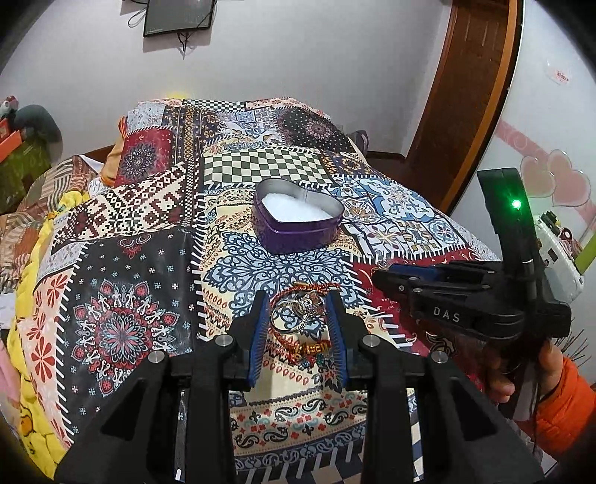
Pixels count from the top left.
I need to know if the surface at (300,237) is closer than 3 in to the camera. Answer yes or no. no
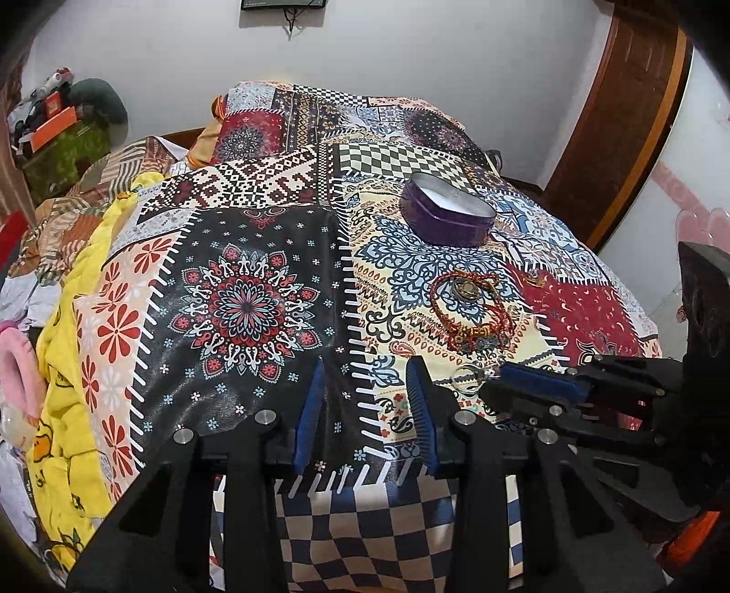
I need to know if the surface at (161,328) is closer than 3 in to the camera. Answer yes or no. no
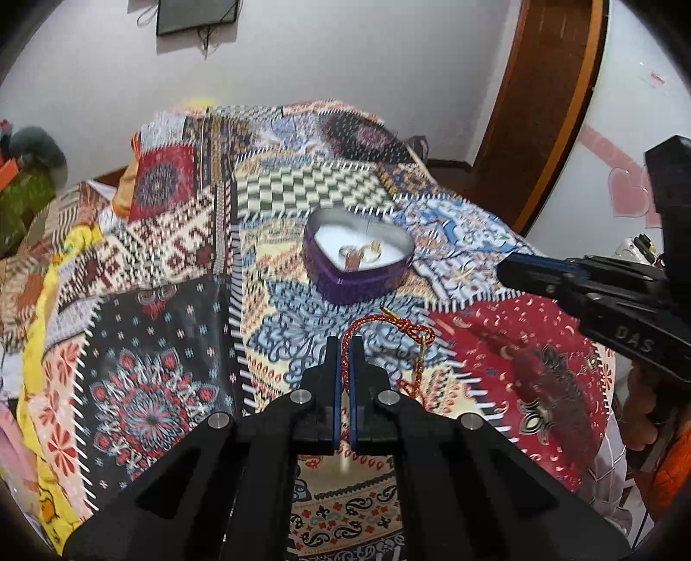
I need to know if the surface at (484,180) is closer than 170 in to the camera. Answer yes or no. yes
